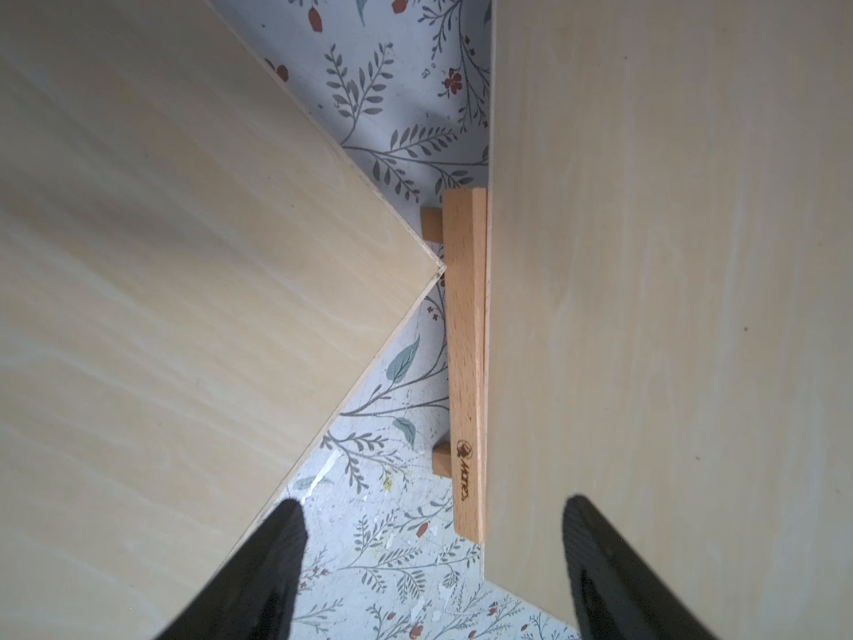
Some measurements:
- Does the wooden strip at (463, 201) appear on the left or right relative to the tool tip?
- Should be right.
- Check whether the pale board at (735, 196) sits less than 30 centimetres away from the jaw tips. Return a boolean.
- True
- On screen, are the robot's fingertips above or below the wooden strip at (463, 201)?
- In the image, the robot's fingertips are below the wooden strip at (463, 201).
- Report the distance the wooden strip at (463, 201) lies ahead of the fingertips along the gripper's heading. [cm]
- 12.4 centimetres along the approach axis.
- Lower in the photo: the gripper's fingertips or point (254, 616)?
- Point (254, 616) is lower in the photo.
